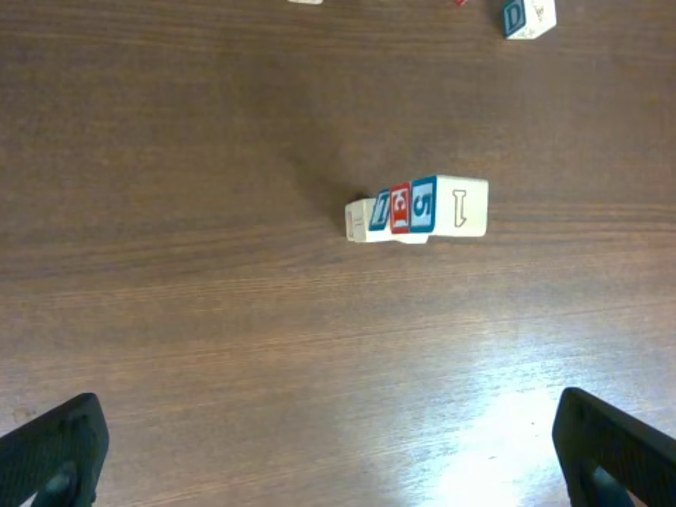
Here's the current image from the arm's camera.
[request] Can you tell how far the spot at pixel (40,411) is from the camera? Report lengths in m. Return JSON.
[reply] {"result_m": 0.32}
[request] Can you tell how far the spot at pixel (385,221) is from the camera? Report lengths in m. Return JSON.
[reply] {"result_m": 0.29}
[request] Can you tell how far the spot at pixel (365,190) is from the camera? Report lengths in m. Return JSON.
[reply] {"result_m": 0.38}
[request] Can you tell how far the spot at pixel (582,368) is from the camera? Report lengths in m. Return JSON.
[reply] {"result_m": 0.44}
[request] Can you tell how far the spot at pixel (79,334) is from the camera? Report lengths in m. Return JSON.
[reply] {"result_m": 0.33}
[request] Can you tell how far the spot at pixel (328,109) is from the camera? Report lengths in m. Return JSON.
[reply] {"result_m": 0.37}
